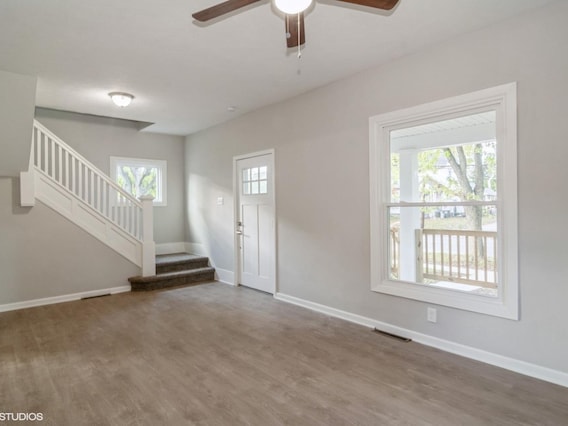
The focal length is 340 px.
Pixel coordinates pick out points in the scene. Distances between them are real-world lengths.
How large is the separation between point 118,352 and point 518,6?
14.5ft

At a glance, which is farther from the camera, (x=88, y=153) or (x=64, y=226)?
(x=88, y=153)

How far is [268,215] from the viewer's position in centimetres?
510

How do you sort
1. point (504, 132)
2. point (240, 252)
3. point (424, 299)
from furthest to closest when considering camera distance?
1. point (240, 252)
2. point (424, 299)
3. point (504, 132)

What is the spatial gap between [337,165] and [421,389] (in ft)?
8.04

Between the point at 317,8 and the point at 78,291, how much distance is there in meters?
4.90

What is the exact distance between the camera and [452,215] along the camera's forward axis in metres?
3.37

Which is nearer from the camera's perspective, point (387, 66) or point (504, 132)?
point (504, 132)

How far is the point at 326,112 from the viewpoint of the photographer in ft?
13.6

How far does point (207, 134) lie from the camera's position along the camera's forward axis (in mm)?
6382

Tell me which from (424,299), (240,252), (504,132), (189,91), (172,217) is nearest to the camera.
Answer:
(504,132)

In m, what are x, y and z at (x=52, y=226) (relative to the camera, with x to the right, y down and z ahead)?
(-3.27, 0.19, 4.72)

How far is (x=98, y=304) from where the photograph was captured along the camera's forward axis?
4688 millimetres

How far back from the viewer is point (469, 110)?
118 inches

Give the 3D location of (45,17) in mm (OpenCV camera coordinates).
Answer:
(-1868, -1531, 2617)

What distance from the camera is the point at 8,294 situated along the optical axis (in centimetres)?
440

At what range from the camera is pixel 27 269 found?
4.54 meters

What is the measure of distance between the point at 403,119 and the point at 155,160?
5.08 m

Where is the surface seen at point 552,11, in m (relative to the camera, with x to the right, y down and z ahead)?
(2.00, -1.50, 2.53)

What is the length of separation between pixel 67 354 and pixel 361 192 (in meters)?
3.32

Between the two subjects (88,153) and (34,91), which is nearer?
(34,91)

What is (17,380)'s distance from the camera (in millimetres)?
2622

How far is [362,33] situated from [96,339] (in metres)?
3.91
